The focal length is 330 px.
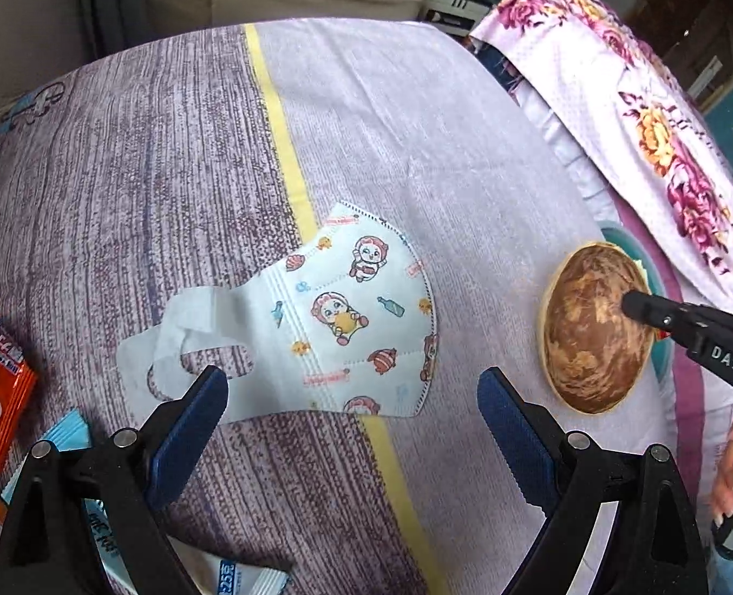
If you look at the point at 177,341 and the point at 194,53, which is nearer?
the point at 177,341

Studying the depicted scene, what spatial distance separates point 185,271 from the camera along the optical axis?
147mm

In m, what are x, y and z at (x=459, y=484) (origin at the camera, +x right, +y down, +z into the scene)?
(0.049, 0.097, 0.148)

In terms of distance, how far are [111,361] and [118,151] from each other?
0.449ft

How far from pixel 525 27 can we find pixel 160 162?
0.70 meters

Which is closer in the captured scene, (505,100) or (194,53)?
(194,53)

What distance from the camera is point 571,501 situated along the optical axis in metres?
0.05

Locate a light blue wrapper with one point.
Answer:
[218, 578]

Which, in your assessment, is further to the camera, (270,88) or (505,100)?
(505,100)

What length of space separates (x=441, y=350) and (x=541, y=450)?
100 mm

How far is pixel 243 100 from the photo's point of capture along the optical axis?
7.43 inches

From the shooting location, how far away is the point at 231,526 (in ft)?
0.38

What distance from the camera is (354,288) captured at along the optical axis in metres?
0.17

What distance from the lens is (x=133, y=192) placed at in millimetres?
151

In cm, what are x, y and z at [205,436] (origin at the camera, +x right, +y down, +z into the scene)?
(-4.8, 4.3, 8.7)

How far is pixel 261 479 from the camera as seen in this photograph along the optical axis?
0.13 m

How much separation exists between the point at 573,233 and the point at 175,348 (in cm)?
28.3

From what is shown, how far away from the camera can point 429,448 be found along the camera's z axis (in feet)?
0.49
